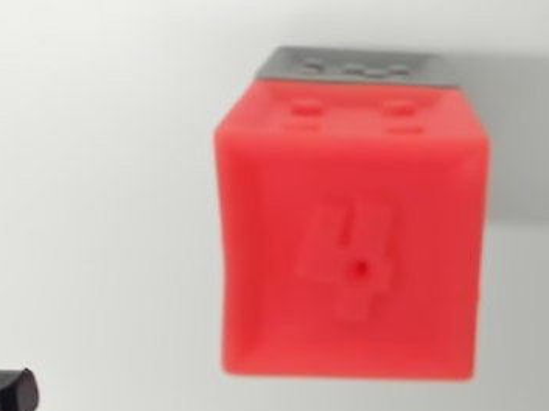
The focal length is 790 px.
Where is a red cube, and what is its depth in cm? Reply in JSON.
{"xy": [353, 153], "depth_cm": 15.4}
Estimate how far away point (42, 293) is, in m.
0.27
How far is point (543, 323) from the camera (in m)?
0.28
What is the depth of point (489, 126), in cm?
25.7
